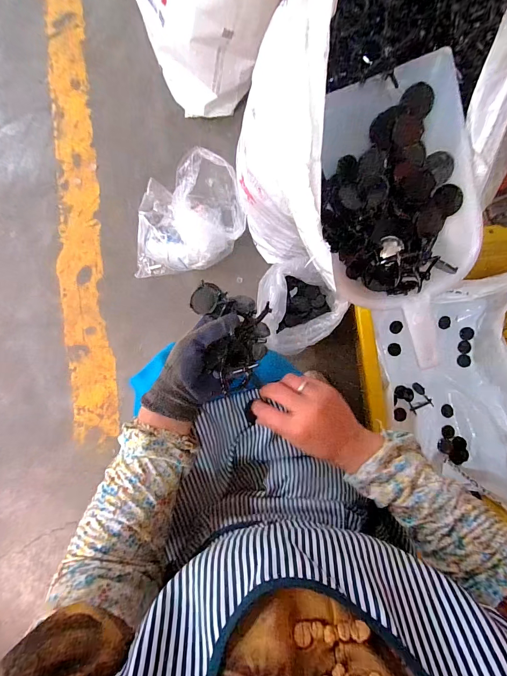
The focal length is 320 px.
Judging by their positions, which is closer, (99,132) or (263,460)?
(263,460)

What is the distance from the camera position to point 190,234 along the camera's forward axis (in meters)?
0.85

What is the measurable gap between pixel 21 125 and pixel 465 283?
1.39 m

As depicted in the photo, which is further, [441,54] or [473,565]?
[441,54]

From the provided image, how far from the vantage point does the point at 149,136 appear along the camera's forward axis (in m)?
1.03

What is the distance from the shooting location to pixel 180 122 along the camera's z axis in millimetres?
1047

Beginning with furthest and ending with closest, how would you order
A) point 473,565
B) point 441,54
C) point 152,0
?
point 152,0
point 441,54
point 473,565

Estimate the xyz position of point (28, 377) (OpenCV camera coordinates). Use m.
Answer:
(-0.655, 0.117, 0.952)

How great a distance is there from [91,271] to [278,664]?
1.02 m

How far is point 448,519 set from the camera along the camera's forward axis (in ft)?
1.06

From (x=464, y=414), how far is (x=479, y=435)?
0.205ft

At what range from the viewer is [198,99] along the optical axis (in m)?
0.98

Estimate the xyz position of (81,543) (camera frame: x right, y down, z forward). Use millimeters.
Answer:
(-177, 212, 329)

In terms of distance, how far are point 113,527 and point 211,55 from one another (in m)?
1.04

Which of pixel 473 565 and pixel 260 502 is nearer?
pixel 473 565

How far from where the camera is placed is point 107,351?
95.3cm

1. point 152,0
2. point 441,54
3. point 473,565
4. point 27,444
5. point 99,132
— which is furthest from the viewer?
point 99,132

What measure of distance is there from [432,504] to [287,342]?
36.1 cm

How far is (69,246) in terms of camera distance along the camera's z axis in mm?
992

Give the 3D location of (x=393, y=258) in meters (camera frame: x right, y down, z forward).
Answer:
(0.171, -0.096, 0.391)

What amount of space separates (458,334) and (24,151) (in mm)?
1408

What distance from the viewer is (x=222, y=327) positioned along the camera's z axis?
375 millimetres

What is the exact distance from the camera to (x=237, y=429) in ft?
1.46
